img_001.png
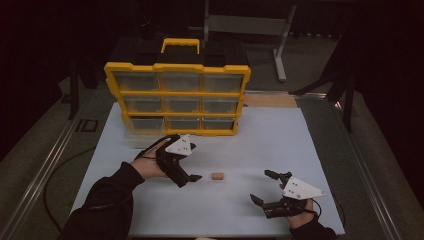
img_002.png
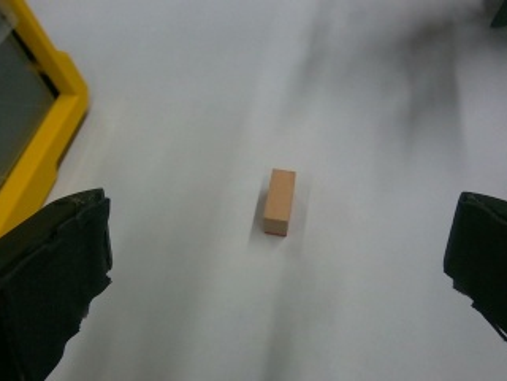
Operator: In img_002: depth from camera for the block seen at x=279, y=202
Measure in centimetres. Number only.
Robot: 20.7
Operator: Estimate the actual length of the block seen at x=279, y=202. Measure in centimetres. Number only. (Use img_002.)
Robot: 4.0
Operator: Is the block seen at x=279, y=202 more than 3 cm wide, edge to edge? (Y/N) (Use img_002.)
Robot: N
